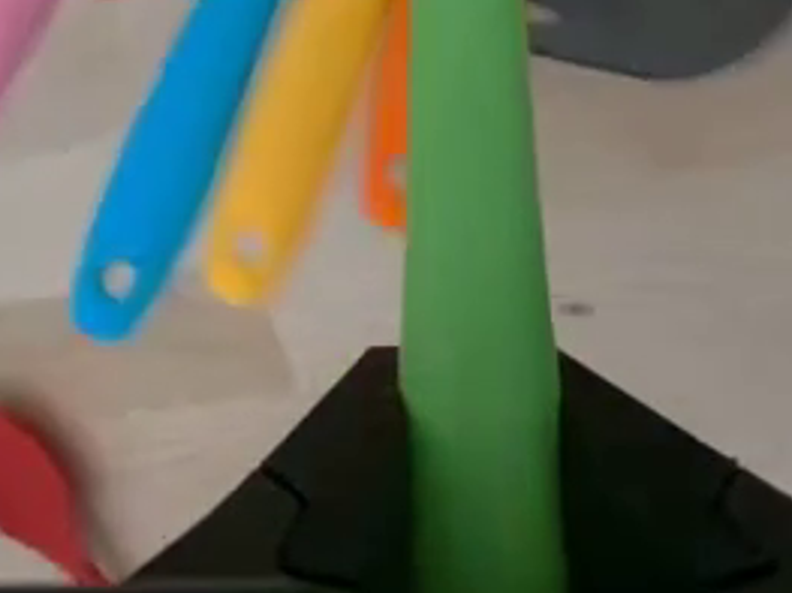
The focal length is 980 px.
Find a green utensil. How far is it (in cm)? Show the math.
Position in the image: (483, 359)
Edge pixels: (408, 215), (537, 210)
Apparent size = sqrt((537 - 408)**2 + (215 - 210)**2) = 129 px
True size ~ 1.2 cm
Distance = focal length * true size / apparent size = 980 * 1.2 / 129 = 9.1 cm
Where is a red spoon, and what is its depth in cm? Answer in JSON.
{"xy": [7, 471], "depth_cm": 34.4}
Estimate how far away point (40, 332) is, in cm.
33.3
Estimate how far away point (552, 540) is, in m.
0.080
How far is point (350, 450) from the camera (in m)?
0.078
